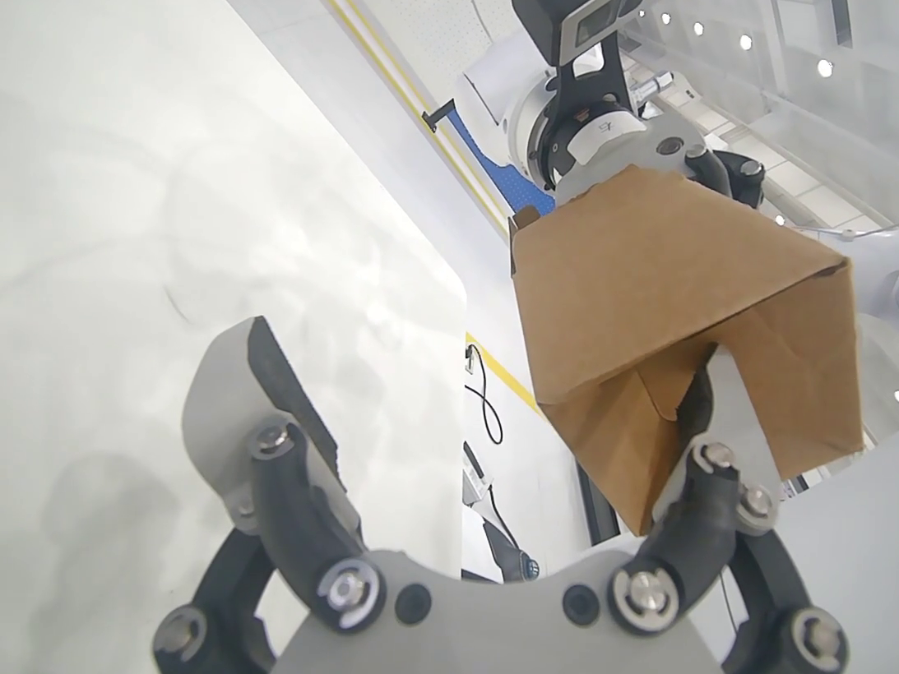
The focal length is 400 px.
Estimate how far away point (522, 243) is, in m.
0.181
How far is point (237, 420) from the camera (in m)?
0.079
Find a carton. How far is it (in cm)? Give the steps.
Location: (674, 296)
Edges: (534, 388), (851, 269)
Size in the image = √((851 − 534)² + (388 − 269)²) = 339 px
Real size ≈ 8.1 cm
Depth = focal length × real size / size in the image = 400 × 8.1 / 339 = 9.6 cm
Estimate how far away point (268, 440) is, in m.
0.075
